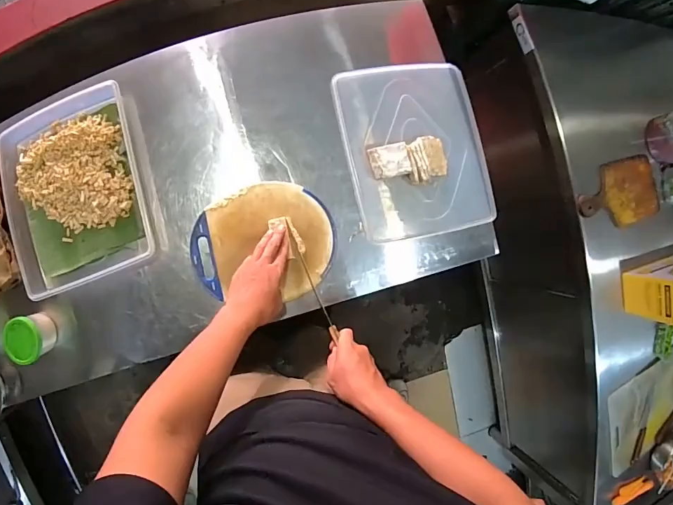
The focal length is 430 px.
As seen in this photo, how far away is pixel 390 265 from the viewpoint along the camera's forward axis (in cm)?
84.3

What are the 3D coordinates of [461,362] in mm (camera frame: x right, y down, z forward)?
(500, 430, 1634)

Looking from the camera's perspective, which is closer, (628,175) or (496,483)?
(496,483)

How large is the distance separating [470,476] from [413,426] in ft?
0.345

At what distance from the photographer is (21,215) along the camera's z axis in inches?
27.20

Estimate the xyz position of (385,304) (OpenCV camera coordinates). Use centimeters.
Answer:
(18.0, 19.1, 158.1)

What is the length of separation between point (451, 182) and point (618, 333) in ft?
1.831

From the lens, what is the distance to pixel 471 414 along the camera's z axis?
64.85 inches

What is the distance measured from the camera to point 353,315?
5.152 feet

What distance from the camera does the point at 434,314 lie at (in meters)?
1.636

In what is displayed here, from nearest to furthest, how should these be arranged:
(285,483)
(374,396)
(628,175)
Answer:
(285,483) → (374,396) → (628,175)

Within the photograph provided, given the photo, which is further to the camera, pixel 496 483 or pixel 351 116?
pixel 351 116

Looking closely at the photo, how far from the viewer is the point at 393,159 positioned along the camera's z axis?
778mm

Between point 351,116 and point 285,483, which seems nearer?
point 285,483

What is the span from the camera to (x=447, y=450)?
48.6cm

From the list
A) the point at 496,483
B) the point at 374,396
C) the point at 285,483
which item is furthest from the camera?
the point at 374,396

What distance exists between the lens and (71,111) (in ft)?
2.348

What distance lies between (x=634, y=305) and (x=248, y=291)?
0.865 meters

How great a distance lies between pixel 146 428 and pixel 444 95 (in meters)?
0.796

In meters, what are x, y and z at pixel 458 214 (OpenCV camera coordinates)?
(0.244, -0.081, 0.844)

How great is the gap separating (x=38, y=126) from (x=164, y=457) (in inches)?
28.80

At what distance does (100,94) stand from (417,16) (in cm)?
69.1

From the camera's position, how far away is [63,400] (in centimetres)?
125.5
